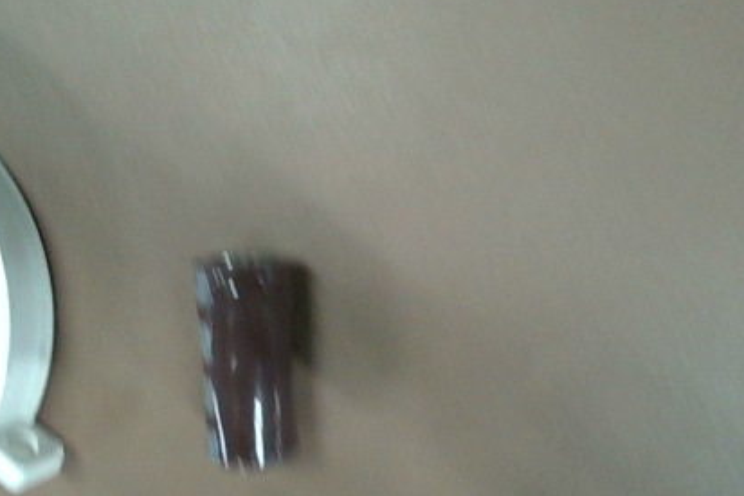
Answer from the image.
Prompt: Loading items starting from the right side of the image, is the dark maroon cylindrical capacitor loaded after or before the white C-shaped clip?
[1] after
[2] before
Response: [2]

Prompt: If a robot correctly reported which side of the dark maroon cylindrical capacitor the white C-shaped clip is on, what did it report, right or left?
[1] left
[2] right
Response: [1]

